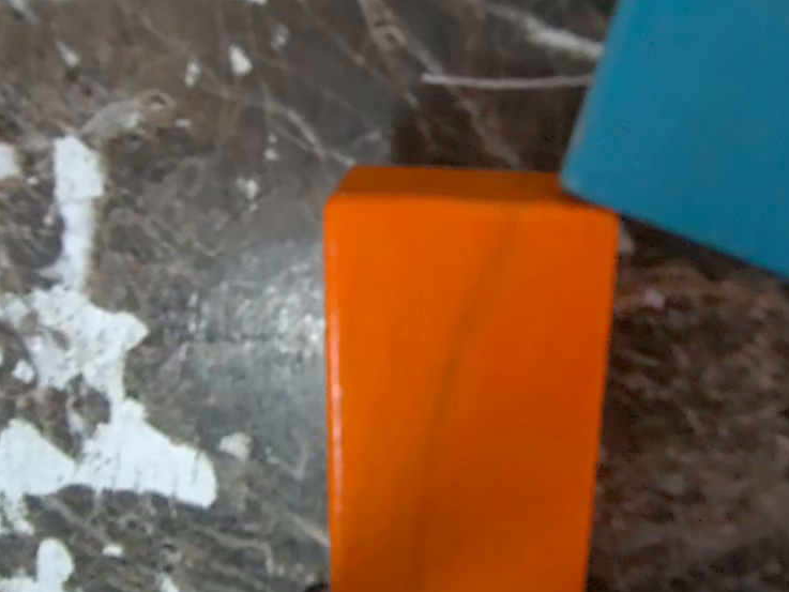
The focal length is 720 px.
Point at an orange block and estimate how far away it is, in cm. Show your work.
Pixel: (470, 263)
Endpoints: (330, 511), (591, 511)
Apparent size = 591 - 330 = 261 px
Actual size ≈ 2.8 cm
Depth = focal length × actual size / apparent size = 720 × 2.8 / 261 = 7.7 cm
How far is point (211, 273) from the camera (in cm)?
9.9
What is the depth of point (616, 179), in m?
0.07
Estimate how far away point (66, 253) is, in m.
0.10
